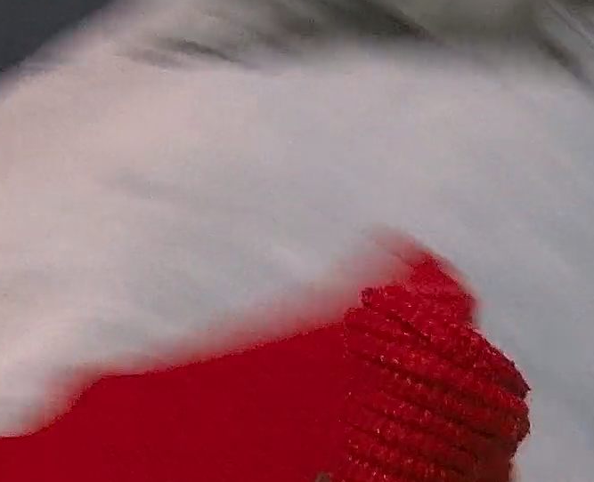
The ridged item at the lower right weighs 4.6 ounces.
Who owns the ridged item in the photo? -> I can't tell from the photo who owns it.
Give me the depth of the point at (423, 415). (in mm) Leave out the unit. -> 105
Work out how far point (68, 35) is from the camera's viewpoint. (in mm) Leave out the unit. -> 1185
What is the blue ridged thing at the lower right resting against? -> The ridged thing at the lower right is red, not blue.
What's the distance to point (557, 39) from the camera position? (in mm) Leave out the unit. -> 497
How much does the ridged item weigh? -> 4.6 ounces
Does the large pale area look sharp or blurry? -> Blurry
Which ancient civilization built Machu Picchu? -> Machu Picchu was not ancient, as it was built by the Inca in the 15th century.
Seen from the camera, which is farther off, point (264, 165) or point (516, 297)? -> point (264, 165)
